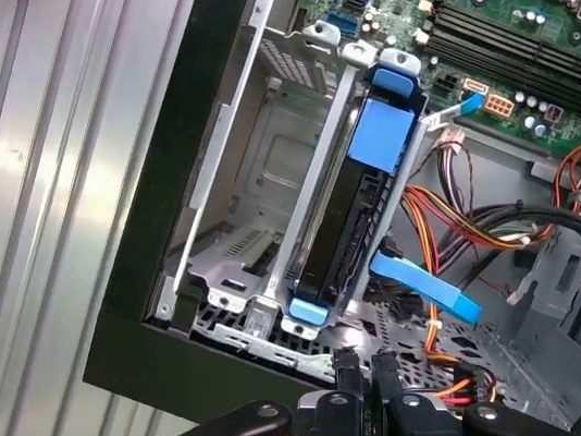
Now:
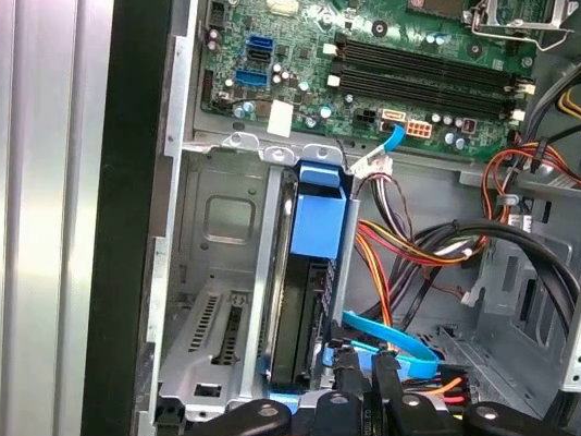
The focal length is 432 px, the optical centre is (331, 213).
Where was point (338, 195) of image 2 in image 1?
[407, 110]
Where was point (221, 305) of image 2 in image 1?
[263, 237]
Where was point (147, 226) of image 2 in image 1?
[216, 91]
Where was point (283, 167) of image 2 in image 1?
[358, 69]
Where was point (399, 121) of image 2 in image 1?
[481, 93]
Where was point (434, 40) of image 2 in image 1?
[534, 19]
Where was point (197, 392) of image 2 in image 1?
[223, 283]
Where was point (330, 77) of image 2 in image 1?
[419, 34]
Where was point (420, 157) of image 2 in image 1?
[494, 139]
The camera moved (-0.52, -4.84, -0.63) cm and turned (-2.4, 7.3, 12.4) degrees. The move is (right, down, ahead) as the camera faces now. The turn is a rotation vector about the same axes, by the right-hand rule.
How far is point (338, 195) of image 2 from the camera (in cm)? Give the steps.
Match in image 1: (407, 110)
Lens distortion: small
Corrected for the turn = (407, 110) rotated by (2.4, -7.3, -12.4) degrees = (326, 84)
Shift in y = 84 − 195 = -111 px
Pixels from centre = 84 − 213 = -129 px
Depth = (focal length × move down − pixels from centre × move ahead) / shift = (432 × (-4.84) − (-129) × (-0.63)) / (-111) = (-2090.88 − 81.27) / (-111) = -2172.15 / (-111) = 19.6 cm
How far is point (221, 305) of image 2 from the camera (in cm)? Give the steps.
Match in image 1: (263, 237)
Lens distortion: small
Corrected for the turn = (263, 237) rotated by (2.4, -7.3, -12.4) degrees = (211, 240)
Shift in y = 240 − 305 = -65 px
Pixels from centre = 240 − 213 = 27 px
Depth = (focal length × move down − pixels from centre × move ahead) / shift = (432 × (-4.84) − 27 × (-0.63)) / (-65) = (-2090.88 − (-17.01)) / (-65) = -2073.87 / (-65) = 31.9 cm
